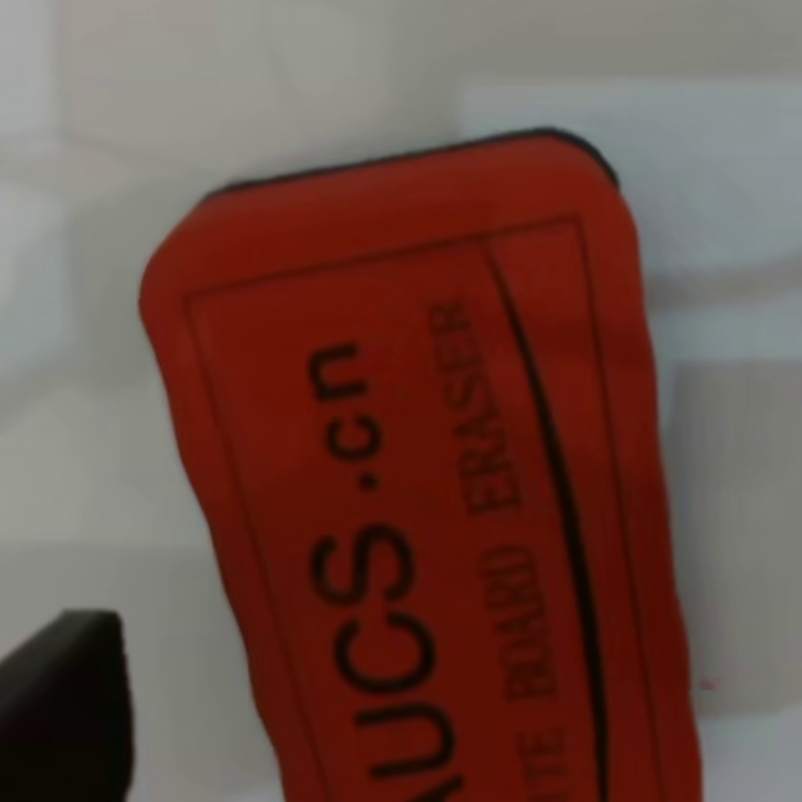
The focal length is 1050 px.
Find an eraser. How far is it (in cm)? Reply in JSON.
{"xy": [411, 490], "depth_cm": 12.2}
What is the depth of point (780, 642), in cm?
16.7
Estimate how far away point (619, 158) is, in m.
0.132
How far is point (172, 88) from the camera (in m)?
0.127
